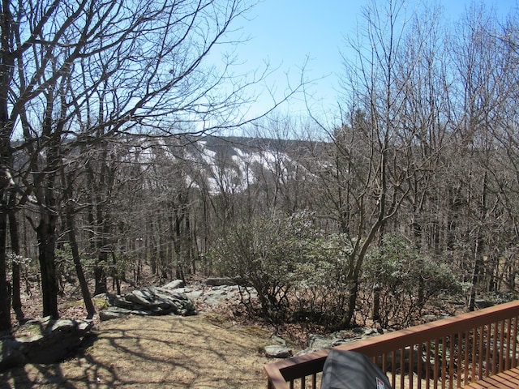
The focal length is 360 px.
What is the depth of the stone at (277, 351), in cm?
494.9
